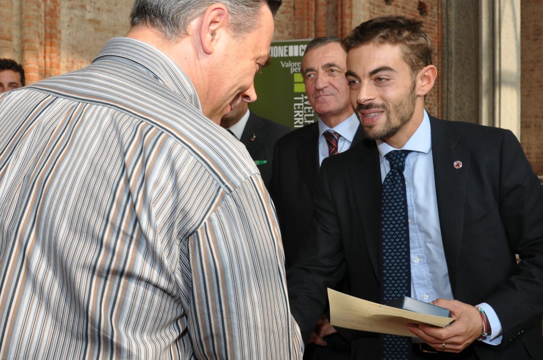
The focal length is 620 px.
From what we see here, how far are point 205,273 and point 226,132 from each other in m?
0.26

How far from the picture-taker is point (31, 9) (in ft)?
22.7

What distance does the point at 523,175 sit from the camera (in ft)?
6.95

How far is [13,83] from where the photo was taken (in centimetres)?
473

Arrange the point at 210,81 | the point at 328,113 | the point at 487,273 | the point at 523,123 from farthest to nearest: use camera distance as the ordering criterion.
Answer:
the point at 523,123, the point at 328,113, the point at 487,273, the point at 210,81

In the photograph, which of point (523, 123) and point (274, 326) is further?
point (523, 123)

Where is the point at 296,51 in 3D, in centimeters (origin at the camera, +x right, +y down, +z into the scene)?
(31, -155, 753)

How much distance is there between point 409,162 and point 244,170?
135 centimetres

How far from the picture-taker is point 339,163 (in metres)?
2.46

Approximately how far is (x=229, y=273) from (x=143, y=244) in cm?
15

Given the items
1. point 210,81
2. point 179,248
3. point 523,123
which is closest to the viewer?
point 179,248

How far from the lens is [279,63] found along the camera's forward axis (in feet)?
24.9

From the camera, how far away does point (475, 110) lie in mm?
7778

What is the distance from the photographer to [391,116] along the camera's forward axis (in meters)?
2.27

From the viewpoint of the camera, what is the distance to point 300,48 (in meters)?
7.51

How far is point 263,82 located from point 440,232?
18.9ft

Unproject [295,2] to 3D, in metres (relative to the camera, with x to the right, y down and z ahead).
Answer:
(0.38, -2.82, 9.87)

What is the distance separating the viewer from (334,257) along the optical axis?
2.39 metres

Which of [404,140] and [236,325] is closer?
[236,325]

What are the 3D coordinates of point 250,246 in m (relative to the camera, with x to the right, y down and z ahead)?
(-0.03, 0.11, 1.06)

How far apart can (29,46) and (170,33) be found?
6.22 meters

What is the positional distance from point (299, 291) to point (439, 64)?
391 inches

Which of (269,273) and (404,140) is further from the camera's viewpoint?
(404,140)
